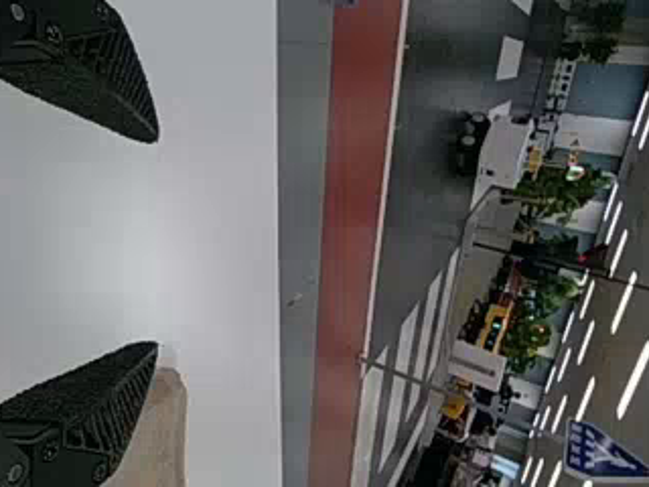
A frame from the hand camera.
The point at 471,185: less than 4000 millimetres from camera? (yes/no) no
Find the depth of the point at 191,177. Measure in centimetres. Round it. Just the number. 37
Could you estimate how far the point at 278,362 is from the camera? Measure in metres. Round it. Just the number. 0.57
